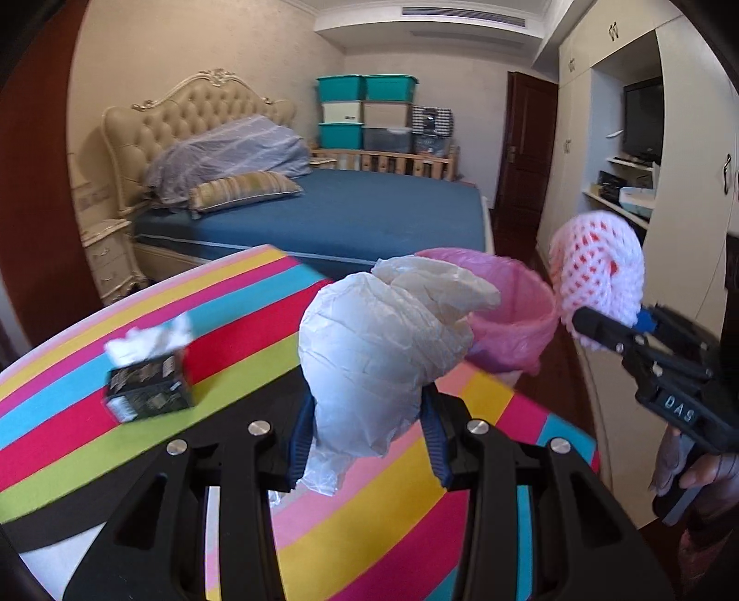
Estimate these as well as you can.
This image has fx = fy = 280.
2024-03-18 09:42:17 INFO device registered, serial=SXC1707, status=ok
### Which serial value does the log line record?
SXC1707

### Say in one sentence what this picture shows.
A black gripper holds a crumpled white item above a striped surface in a bedroom, while a second gripper holds a pink and white netted object.

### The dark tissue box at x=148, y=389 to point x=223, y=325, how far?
around 14.0 cm

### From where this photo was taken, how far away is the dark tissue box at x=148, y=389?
around 16.7 cm

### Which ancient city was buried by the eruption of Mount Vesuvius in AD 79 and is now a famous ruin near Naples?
Pompeii

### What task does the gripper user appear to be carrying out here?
Throwing away trash

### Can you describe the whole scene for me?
Two black hand-held grippers are at work over a table with a bright striped covering, one holding a crumpled white item and the other a pink and white netted piece. A tissue box sits on the left, and a bin with a pink liner stands just past the table. Behind them are a bed with a tufted headboard, stacked storage boxes, a dark door and white cabinets with a screen.

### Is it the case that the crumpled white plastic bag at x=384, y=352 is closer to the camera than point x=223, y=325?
yes

